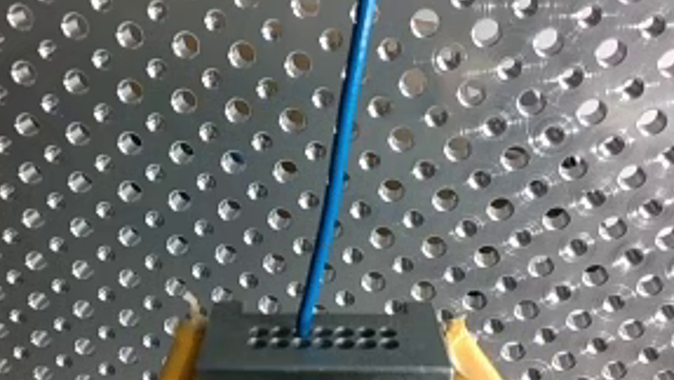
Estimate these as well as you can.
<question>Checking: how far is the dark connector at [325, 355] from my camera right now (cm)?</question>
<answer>11.2 cm</answer>
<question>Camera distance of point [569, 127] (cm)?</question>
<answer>24.7 cm</answer>
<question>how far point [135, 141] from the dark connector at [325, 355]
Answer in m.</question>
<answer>0.181 m</answer>
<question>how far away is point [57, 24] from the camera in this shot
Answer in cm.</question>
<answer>25.2 cm</answer>
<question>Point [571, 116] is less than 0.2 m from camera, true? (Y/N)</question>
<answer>N</answer>
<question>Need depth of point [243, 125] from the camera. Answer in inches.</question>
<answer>10.2 in</answer>
